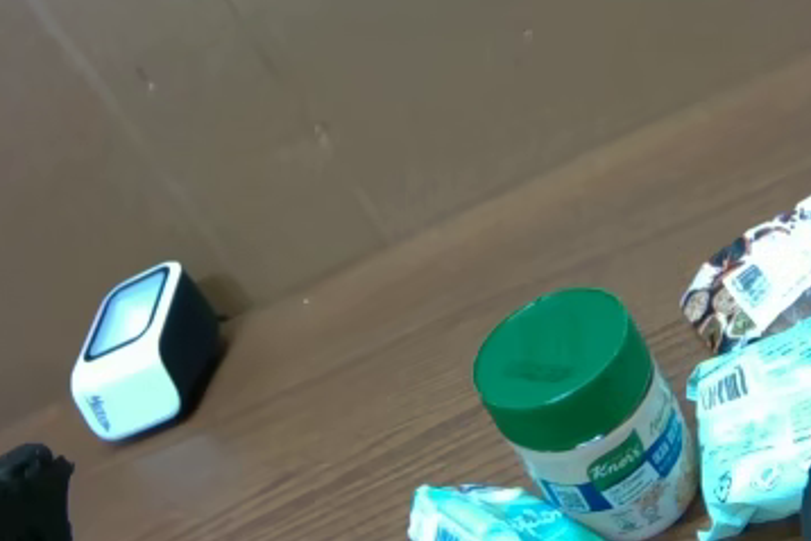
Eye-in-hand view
gap fingertips the white barcode label @ [794, 254]: 27.7 cm
